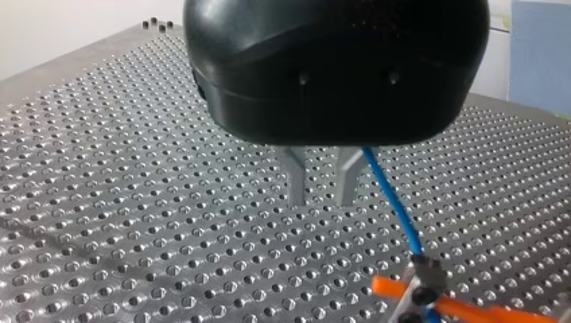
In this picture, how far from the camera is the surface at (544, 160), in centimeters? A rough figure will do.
50 cm
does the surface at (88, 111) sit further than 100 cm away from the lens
No
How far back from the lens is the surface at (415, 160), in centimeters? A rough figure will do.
45 cm
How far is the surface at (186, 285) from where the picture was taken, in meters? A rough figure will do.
0.27 m
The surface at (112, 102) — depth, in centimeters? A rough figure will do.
45 cm
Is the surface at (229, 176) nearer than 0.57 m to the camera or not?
Yes
